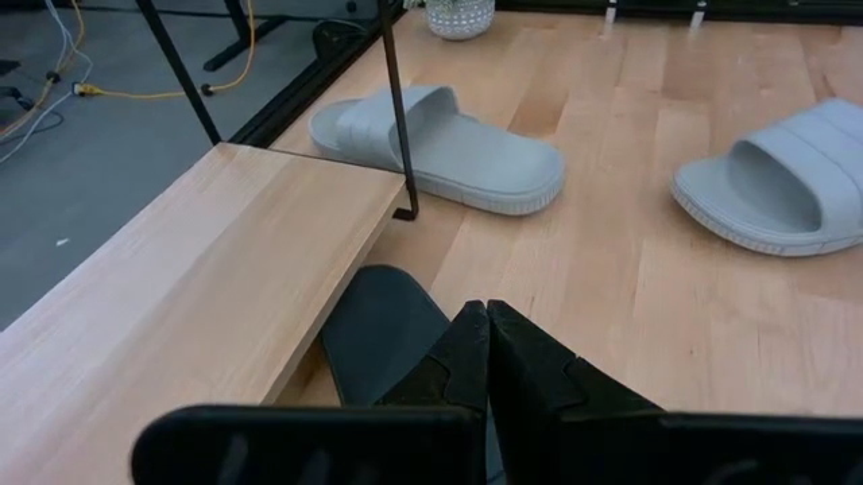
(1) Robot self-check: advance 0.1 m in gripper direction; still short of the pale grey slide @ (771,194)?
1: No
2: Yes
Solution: 2: Yes
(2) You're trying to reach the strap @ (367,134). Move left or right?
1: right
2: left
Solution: 2: left
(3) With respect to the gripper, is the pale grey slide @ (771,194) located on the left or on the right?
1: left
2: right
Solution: 2: right
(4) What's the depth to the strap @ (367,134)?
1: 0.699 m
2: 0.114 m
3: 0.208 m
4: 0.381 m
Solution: 4: 0.381 m
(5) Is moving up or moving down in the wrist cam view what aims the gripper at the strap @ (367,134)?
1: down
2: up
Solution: 2: up
